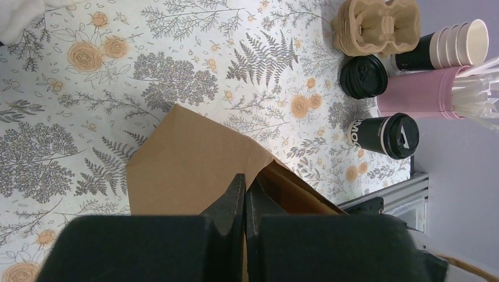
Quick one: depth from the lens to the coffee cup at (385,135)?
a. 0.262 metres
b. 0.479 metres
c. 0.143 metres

b.

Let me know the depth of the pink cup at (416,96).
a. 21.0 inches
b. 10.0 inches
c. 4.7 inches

a.

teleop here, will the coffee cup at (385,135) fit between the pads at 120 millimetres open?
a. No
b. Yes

b.

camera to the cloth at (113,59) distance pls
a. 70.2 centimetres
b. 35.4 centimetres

b.

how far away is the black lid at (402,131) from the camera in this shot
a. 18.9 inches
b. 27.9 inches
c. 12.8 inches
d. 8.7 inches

a.

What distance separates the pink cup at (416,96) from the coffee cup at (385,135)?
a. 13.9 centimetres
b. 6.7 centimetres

a.

